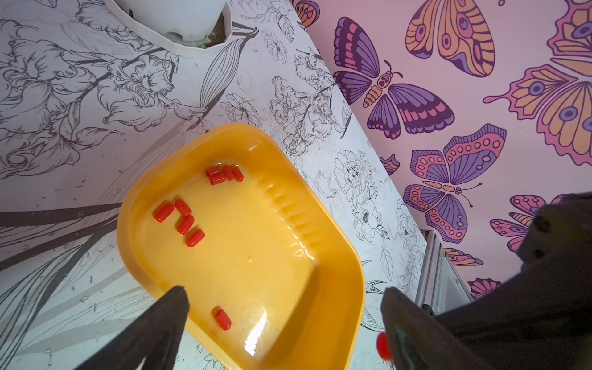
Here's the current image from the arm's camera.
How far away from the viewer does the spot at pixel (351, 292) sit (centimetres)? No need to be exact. Around 25 centimetres.
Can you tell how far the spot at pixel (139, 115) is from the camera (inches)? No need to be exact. 9 inches or so.
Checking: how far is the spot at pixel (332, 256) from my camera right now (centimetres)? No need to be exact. 28 centimetres or so.
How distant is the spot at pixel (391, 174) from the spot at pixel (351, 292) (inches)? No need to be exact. ~17 inches
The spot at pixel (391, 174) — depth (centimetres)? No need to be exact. Maybe 58 centimetres.
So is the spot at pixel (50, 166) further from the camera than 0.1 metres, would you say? yes
